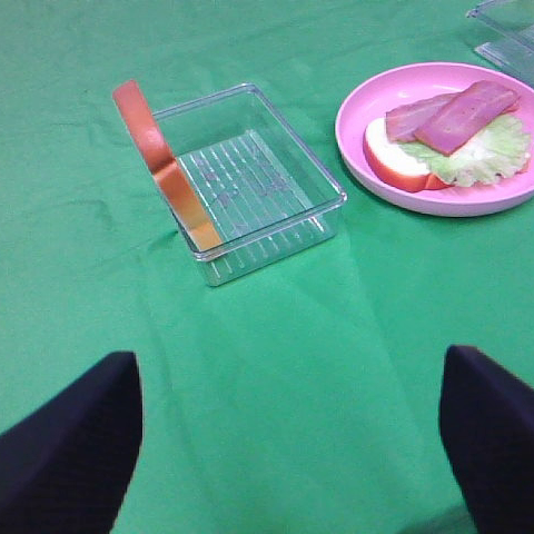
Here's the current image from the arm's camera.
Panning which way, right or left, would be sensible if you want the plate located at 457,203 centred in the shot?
right
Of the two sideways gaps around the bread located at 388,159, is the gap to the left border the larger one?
yes
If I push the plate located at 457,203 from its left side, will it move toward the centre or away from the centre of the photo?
away from the centre
